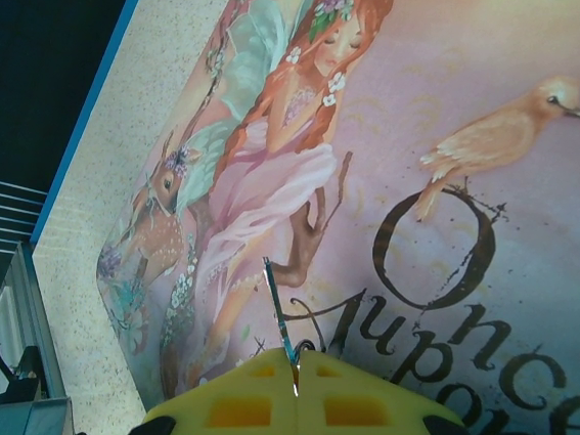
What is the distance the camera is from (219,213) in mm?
139

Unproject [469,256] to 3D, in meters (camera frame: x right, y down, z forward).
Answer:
(0.034, 0.007, 0.074)

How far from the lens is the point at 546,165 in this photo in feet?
0.224

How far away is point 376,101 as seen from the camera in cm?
9.8

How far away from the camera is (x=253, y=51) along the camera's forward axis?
143 mm

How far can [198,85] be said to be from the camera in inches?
6.63

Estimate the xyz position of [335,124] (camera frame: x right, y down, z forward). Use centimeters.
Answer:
(1.2, -2.5, 10.6)

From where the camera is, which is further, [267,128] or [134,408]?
[134,408]

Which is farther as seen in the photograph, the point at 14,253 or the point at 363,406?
the point at 14,253

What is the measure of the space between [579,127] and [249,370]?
74 mm

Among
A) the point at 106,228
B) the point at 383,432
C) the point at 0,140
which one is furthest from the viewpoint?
the point at 0,140

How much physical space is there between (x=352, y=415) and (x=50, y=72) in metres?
0.627

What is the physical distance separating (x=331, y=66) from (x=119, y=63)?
1.512 ft

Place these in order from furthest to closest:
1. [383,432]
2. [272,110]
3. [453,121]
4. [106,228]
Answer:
[106,228], [272,110], [453,121], [383,432]

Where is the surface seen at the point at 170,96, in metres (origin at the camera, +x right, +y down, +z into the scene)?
(-0.112, -0.113, 0.377)

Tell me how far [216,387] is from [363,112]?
0.234 feet

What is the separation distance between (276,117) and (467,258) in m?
0.074

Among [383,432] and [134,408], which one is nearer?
[383,432]

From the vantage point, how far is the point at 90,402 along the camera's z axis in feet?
1.162

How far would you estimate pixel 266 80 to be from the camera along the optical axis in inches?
5.27

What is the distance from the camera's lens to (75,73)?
56.3cm

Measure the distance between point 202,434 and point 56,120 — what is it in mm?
634

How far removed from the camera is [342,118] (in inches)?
4.13
